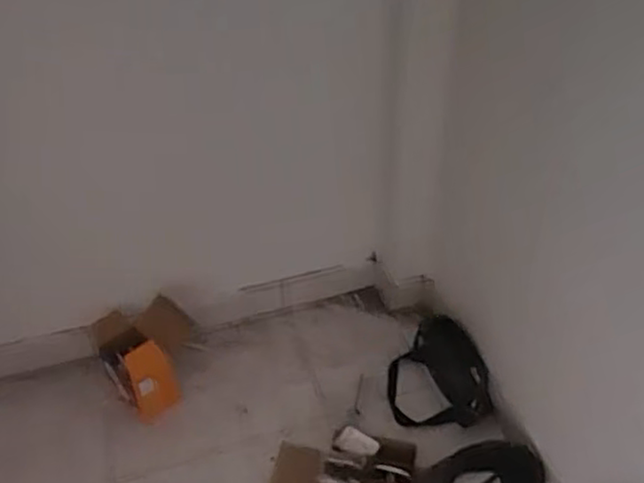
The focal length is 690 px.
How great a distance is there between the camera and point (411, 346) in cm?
172.2

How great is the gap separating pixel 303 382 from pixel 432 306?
39.5 cm

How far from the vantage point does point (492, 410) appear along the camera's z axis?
155.6 centimetres

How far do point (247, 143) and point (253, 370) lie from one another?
1.843 feet

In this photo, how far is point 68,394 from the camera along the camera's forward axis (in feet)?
5.211

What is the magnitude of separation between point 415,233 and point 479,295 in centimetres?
24.5

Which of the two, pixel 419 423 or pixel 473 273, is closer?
pixel 419 423

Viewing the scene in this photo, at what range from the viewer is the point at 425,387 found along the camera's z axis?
1621 mm

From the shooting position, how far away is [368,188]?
68.65 inches

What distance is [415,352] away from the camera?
1696mm

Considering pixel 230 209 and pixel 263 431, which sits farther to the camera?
pixel 230 209

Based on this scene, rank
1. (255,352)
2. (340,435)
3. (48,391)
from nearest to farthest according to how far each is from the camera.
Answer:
(340,435)
(48,391)
(255,352)

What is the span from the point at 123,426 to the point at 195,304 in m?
0.409

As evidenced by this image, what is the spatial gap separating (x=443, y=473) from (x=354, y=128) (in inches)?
31.16

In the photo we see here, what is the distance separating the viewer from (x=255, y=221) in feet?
5.943

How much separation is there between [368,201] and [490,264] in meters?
0.354

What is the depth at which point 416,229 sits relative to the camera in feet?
5.825

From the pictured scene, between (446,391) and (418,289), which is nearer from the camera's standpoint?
(446,391)

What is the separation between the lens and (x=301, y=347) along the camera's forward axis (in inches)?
69.29

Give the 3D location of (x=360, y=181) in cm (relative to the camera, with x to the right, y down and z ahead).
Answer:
(9.7, -15.0, 173.1)

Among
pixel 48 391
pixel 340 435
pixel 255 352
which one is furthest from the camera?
pixel 255 352

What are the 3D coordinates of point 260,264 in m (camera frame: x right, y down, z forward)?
(-0.167, 0.061, 1.864)

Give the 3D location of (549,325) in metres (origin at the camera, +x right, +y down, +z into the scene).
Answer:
(0.576, 0.212, 1.743)
